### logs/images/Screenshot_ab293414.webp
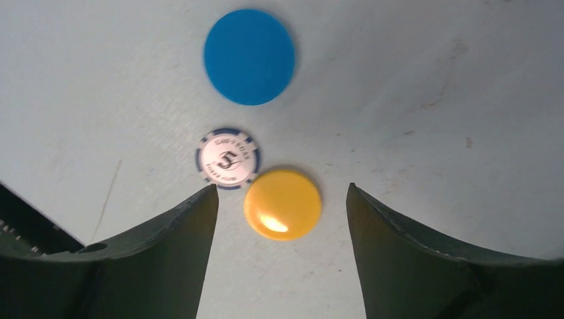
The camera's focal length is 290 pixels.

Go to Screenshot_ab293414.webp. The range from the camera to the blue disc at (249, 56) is 15.6 centimetres.
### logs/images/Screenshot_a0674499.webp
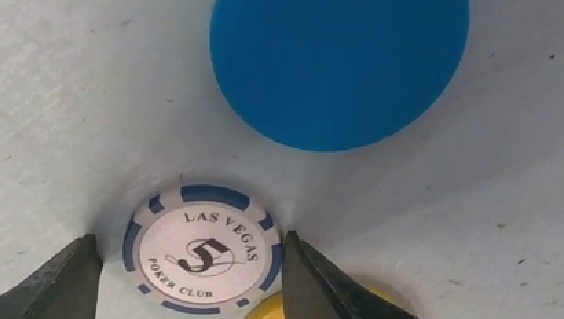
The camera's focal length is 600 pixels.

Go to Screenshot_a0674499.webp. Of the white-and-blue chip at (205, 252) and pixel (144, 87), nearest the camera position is pixel (144, 87).
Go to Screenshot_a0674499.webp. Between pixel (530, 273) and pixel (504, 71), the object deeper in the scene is pixel (530, 273).
